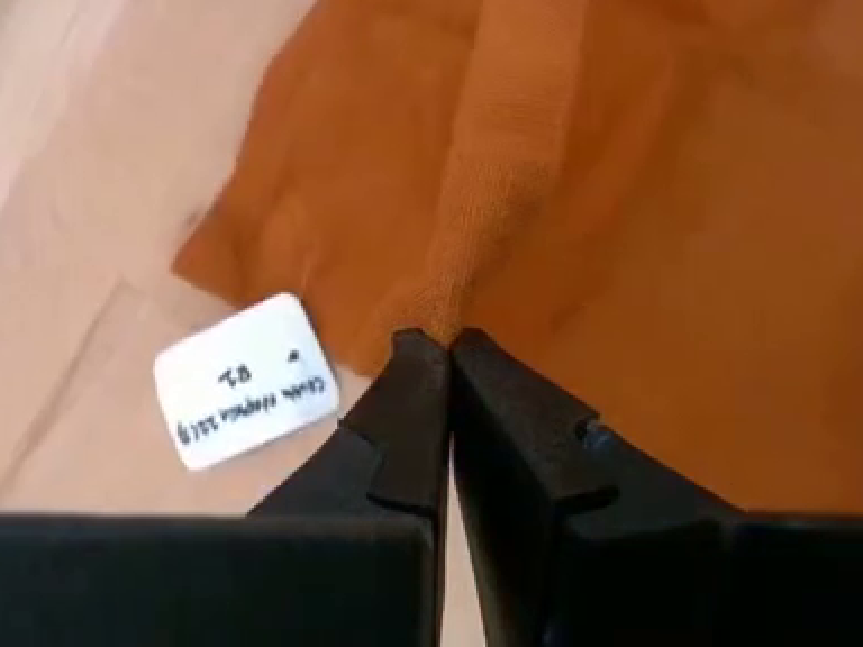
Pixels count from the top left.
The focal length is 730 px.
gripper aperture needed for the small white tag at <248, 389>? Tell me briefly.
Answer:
Something like 35 millimeters.
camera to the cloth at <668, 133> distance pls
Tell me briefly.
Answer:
The cloth at <668, 133> sits about 185 millimeters away.
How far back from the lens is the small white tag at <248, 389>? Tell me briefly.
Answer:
Around 200 millimeters.
